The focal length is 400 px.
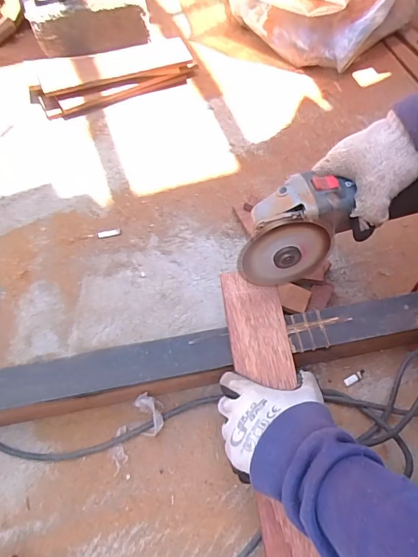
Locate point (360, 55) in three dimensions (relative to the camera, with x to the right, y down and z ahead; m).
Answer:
(0.299, -0.434, 0.807)

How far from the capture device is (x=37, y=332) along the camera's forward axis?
537 millimetres

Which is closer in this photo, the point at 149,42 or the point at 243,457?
the point at 243,457

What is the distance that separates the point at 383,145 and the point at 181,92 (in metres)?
0.489

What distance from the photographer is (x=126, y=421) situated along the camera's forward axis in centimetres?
47.5

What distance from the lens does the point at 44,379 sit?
43.4 cm

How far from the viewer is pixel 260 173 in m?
0.673

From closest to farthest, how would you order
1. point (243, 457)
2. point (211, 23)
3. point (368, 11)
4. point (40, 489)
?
point (243, 457), point (40, 489), point (368, 11), point (211, 23)

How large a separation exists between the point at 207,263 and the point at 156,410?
0.222 m

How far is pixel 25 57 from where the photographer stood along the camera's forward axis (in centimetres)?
78.2

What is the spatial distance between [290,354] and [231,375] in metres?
0.072

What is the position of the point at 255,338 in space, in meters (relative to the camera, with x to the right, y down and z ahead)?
(0.053, 0.068, 0.445)

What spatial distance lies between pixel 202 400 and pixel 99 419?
124 millimetres

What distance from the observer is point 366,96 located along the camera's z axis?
2.502 ft

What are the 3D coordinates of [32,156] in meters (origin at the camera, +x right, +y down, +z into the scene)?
(-0.282, -0.193, 0.682)

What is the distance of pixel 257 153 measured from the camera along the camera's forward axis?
27.48 inches

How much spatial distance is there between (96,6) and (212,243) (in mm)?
457

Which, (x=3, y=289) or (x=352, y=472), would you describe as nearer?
(x=352, y=472)

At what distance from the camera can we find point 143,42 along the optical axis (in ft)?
2.516

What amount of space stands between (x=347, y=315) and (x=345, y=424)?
5.29 inches

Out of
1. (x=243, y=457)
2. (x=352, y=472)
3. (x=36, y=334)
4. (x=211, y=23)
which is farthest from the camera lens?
(x=211, y=23)

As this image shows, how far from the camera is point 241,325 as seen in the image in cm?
45.0

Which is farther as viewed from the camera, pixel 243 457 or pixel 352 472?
pixel 243 457
